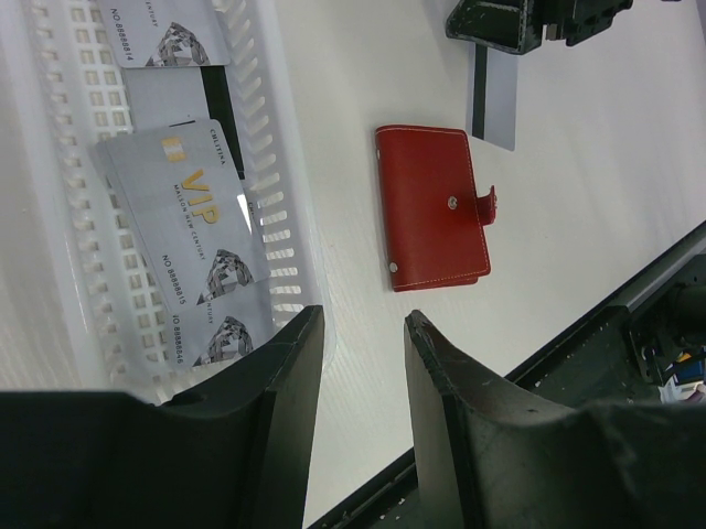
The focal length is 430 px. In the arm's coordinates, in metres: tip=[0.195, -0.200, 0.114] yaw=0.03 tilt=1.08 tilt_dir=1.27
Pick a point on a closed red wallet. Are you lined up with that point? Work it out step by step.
Closed red wallet: pixel (430, 203)
Where the gripper would land if lowered vertically: (268, 319)
Gap right in the picture: about 0.103 m
Gap up in the picture: about 0.075 m
Picture right, in the arm's axes = (cos(yaw), sin(yaw)) = (cos(0.03), sin(0.03)) = (1.000, 0.030)
Picture up, in the arm's axes = (-sin(yaw), cos(yaw)) = (-0.030, 1.000)
Move = gap right * picture right + gap up * picture up = 0.103 * (1.000, 0.030) + 0.075 * (-0.030, 1.000) = (0.101, 0.078) m
Goal = tip + move = (0.195, -0.200) + (0.101, 0.078) = (0.296, -0.122) m
Length of the move = sqrt(0.101^2 + 0.078^2) = 0.128 m
Lined up (within 0.02 m)? 0.128 >= 0.02, so no
